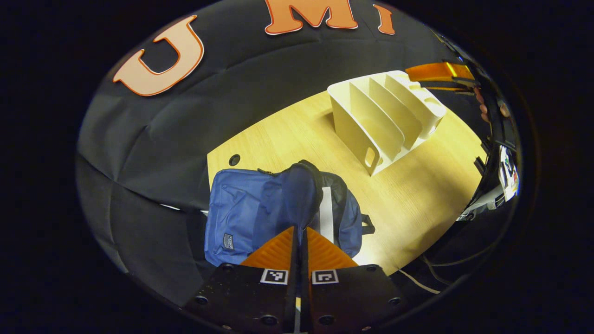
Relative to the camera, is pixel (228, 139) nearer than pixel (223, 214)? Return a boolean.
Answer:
false
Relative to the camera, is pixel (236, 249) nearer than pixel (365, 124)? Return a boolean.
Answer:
true
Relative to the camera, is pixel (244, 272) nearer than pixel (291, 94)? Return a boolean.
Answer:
true
